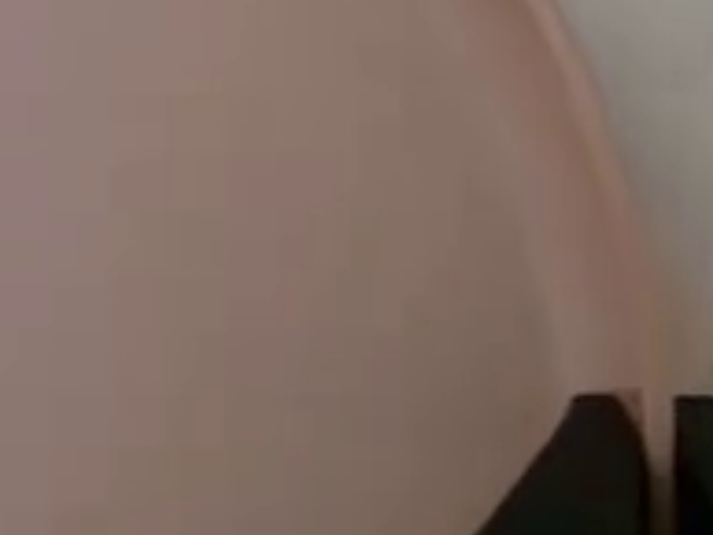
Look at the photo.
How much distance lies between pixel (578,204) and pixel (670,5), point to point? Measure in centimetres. about 3.3 cm
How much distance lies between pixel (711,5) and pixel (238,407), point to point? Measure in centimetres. about 6.9 cm
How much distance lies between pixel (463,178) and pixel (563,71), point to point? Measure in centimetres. about 1.7 cm
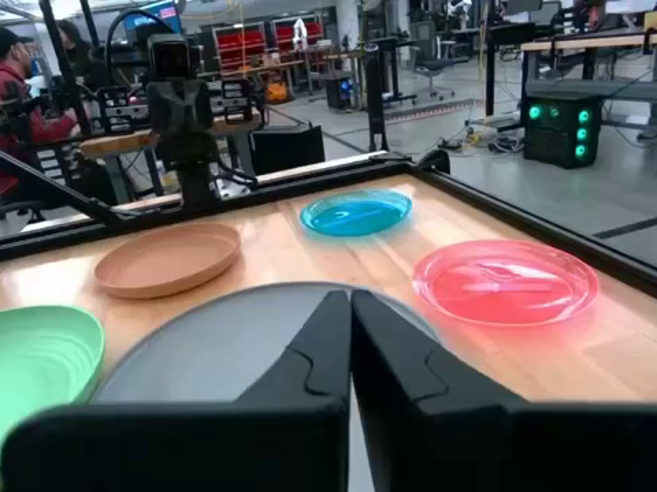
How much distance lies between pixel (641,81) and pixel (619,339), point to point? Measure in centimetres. about 383.4 cm
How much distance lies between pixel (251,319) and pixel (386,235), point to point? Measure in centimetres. about 25.8 cm
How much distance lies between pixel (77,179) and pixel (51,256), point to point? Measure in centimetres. about 164.3 cm
